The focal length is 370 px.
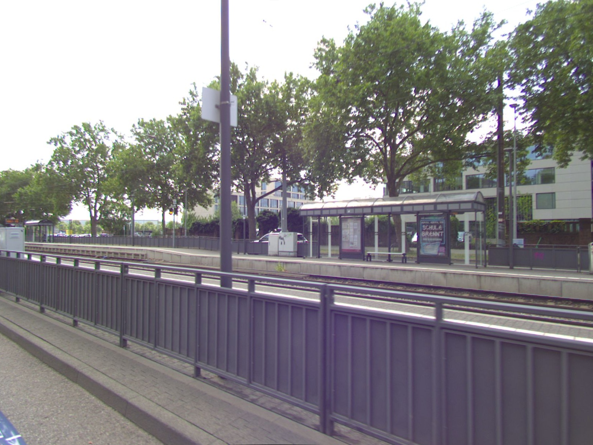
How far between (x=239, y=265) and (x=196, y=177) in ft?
73.6

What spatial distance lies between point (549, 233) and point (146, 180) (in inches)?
1563

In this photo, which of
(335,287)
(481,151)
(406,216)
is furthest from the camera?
(481,151)

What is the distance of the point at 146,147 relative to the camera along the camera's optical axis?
44.8m

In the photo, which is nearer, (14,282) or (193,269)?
(14,282)

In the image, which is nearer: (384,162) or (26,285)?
(26,285)

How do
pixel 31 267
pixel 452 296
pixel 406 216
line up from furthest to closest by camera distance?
pixel 406 216 → pixel 452 296 → pixel 31 267

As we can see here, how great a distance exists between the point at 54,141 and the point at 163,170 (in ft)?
101

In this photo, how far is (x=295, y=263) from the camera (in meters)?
19.0

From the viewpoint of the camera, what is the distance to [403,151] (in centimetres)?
3194

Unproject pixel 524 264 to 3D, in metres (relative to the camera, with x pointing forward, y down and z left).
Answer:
(14.77, 1.59, -8.77)

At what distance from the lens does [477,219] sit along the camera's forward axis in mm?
14486

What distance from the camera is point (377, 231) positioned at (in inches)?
732

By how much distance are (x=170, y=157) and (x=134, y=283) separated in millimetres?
36315

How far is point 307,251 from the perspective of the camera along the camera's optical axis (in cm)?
2112

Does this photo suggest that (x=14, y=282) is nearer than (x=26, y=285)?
No

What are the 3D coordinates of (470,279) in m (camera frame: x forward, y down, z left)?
(11.89, 1.74, -5.41)

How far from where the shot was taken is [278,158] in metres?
34.5

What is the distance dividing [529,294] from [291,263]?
990 centimetres

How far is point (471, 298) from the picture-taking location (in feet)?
35.9

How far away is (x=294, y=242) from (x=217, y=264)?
462 centimetres

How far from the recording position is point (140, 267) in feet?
65.1

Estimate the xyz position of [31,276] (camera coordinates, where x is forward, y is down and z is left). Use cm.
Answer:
(618, 91, 460)
